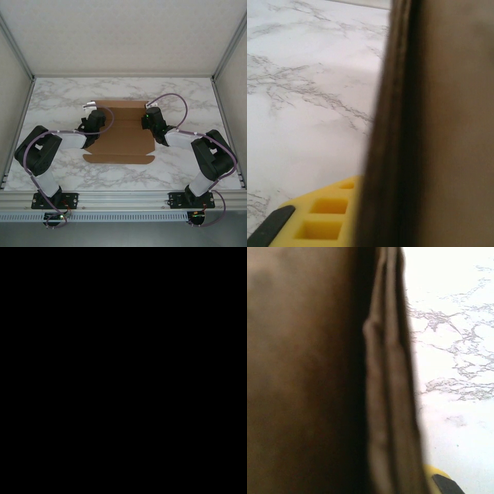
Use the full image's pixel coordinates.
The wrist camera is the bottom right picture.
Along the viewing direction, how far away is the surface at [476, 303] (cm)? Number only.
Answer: 25.8
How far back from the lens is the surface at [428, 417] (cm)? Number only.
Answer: 18.4
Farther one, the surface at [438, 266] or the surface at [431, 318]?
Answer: surface at [438, 266]
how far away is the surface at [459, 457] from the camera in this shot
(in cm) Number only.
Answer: 16.9
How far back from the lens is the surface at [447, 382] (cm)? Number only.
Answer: 20.2
